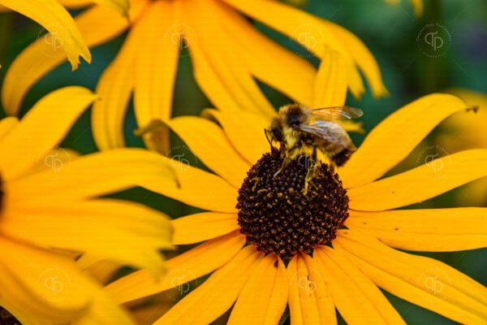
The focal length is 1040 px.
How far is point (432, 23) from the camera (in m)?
0.199
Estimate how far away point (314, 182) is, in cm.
15.8
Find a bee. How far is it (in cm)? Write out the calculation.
Pixel: (312, 134)
Edge pixels: (265, 136), (347, 134)
Size in pixels = √((347 - 265)² + (136 - 134)²) = 82 px
Physical size ≈ 1.3 cm
Depth = focal length × physical size / size in pixels = 1040 × 1.3 / 82 = 16.5 cm
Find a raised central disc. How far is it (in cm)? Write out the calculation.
Pixel: (290, 205)
Edge pixels: (237, 204), (347, 208)
Size in pixels = √((347 - 237)² + (208 - 204)²) = 110 px
Physical size ≈ 1.7 cm
Depth = focal length × physical size / size in pixels = 1040 × 1.7 / 110 = 16.1 cm
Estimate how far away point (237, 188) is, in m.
0.168
